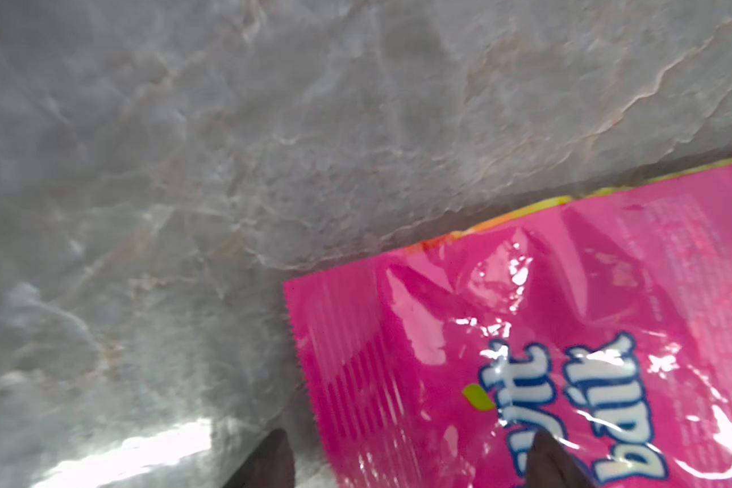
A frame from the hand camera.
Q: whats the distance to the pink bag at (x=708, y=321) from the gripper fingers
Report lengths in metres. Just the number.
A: 0.085
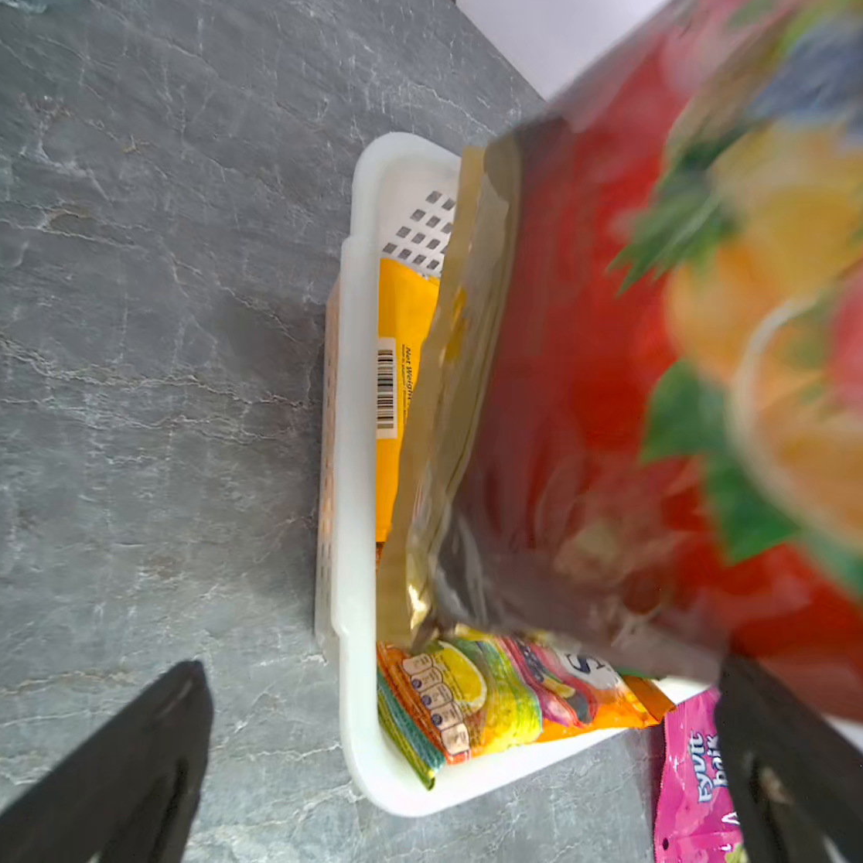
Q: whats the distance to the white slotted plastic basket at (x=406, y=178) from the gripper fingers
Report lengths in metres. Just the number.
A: 0.216
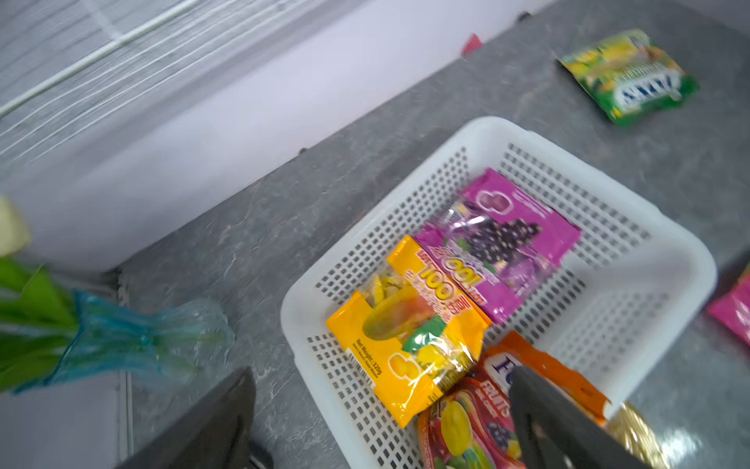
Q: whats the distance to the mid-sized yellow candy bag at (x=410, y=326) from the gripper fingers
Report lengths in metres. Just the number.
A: 0.204
